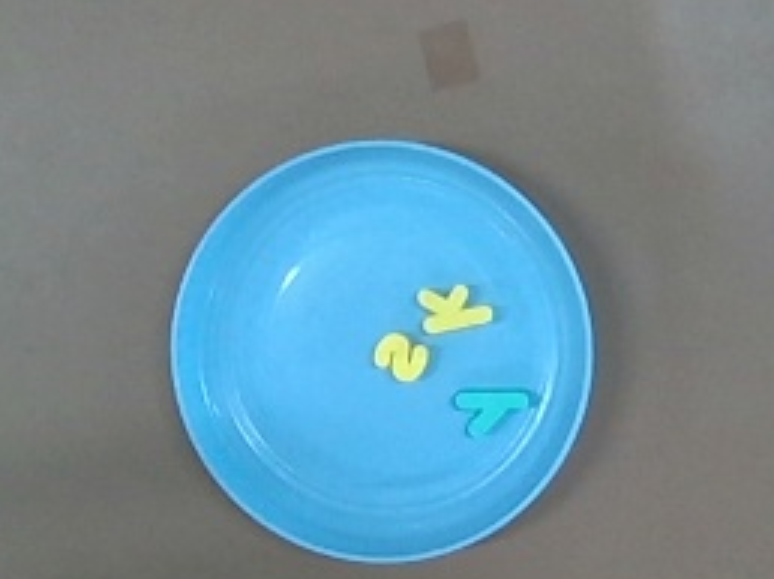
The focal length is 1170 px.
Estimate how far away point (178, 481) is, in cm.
57.4
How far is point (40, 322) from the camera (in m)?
0.574
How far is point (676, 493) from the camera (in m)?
0.562
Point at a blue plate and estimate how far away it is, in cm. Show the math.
Pixel: (367, 448)
Edge pixels: (172, 352), (592, 352)
Span in the image = 592 - 172 = 420 px
Real span ≈ 19.7 cm
Distance from the camera = focal length × real span / span in the image = 1170 × 19.7 / 420 = 54.9 cm
